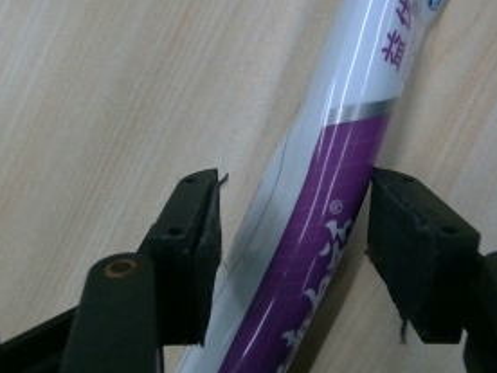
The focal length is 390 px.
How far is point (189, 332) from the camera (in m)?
0.074
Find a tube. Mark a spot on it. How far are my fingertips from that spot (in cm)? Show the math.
Where the fingertips would meet: at (298, 197), depth ≈ 11.4 cm
Tube: at (325, 179), depth ≈ 10.1 cm
Forward = object depth − fingertip depth = 10.1 − 11.4 = -1.3 cm
Right of the fingertips ≈ 0.6 cm
Down from the fingertips ≈ -0.5 cm
Total distance = √(forward² + right² + down²) = √((-1.3)² + 0.6² + (-0.5)²) = 1.5 cm
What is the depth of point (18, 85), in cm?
14.9
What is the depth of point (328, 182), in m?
0.101
